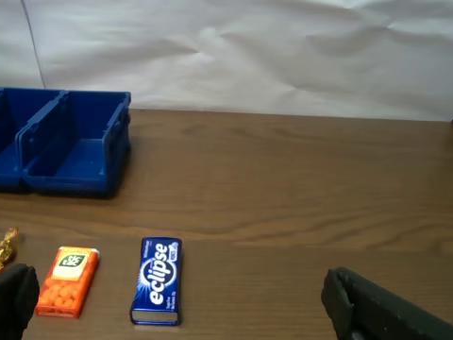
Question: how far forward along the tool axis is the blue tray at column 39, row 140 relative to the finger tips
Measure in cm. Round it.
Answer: 27 centimetres or so.

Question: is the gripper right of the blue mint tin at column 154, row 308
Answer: yes

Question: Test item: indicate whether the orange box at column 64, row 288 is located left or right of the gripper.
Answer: I'd say left.

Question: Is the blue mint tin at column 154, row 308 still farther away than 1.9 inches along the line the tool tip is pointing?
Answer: yes

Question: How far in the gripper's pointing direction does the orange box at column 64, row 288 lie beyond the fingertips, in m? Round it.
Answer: 0.11 metres more.

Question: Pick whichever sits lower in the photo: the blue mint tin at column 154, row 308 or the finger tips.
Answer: In the photo, the blue mint tin at column 154, row 308 appears lower than the finger tips.

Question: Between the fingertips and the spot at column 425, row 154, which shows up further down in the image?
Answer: In the image, the fingertips appear further down.

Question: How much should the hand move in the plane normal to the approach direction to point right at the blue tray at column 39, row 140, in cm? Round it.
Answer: Go 18 centimetres to the left and 7 centimetres down.

